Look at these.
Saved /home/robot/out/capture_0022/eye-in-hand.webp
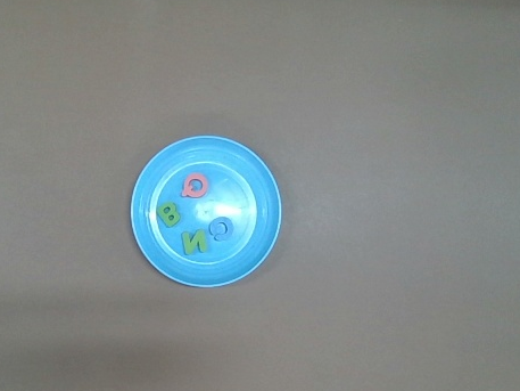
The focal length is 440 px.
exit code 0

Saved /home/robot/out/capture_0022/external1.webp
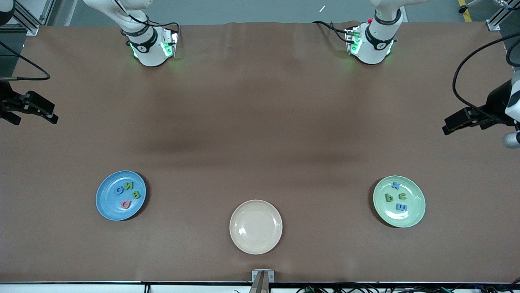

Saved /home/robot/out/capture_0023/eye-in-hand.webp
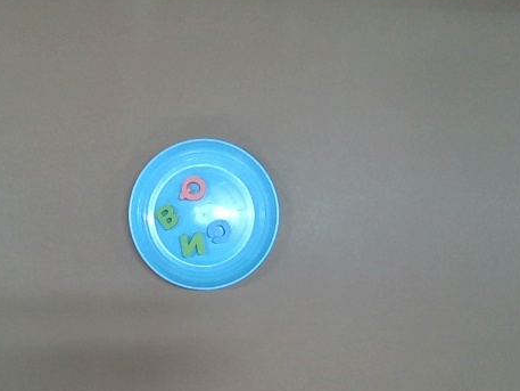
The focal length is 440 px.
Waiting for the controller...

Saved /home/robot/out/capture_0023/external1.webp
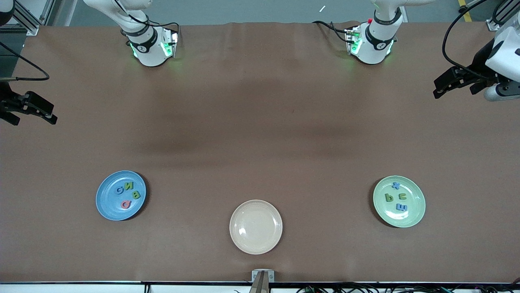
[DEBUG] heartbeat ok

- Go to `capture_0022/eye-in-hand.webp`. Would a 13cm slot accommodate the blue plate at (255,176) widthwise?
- No
